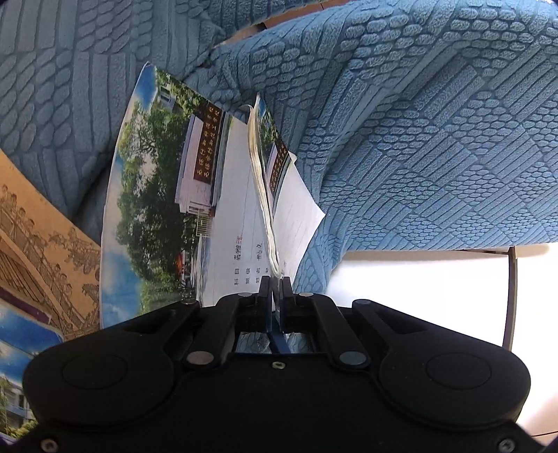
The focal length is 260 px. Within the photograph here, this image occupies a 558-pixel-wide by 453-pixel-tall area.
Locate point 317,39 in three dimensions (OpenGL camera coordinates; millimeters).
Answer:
(28, 122, -146)

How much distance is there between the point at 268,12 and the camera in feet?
0.504

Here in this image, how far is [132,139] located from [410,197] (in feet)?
0.935

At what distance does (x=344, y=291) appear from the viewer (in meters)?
0.501

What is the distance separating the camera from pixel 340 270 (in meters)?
0.526

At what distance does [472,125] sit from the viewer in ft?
0.547

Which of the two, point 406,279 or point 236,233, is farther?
point 406,279

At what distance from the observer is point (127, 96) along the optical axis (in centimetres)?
12.5

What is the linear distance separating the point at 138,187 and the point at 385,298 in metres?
0.465

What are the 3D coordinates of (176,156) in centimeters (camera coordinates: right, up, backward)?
(-6.7, 4.1, -16.1)

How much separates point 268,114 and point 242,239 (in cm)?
11.1

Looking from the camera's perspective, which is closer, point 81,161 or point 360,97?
point 81,161

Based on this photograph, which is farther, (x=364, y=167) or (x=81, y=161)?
(x=364, y=167)

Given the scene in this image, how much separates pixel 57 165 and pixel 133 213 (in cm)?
5.4

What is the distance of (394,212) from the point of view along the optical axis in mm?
314

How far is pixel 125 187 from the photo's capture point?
0.129m

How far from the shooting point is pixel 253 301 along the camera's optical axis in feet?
0.337
